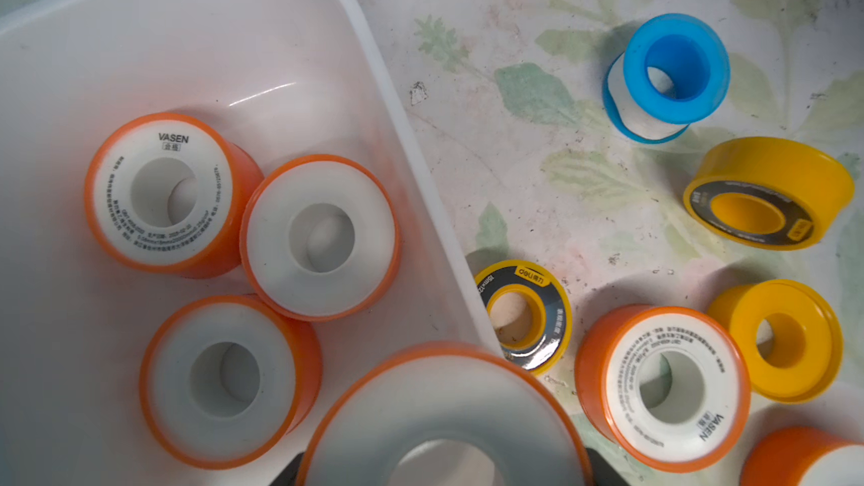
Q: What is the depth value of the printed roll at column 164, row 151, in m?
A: 0.155 m
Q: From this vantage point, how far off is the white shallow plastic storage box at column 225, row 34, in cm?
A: 15.0 cm
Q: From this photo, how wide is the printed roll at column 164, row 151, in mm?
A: 70 mm
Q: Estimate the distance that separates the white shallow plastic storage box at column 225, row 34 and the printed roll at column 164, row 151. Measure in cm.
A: 5.7 cm
